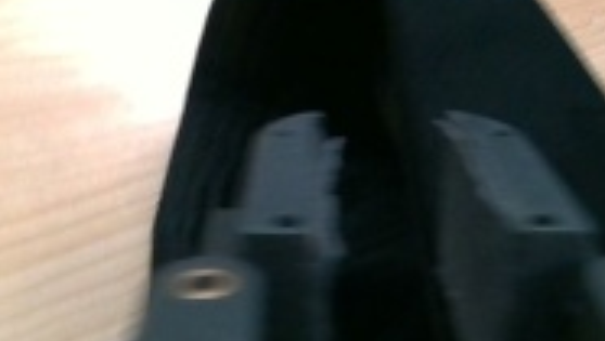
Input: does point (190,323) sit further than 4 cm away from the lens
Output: Yes.
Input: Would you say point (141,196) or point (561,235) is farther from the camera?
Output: Point (141,196).
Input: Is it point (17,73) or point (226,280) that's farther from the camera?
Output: Point (17,73).
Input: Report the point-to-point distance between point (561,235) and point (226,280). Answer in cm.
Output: 3.6 cm.
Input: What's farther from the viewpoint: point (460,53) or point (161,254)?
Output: Point (161,254).
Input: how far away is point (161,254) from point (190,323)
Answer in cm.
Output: 19.4 cm.
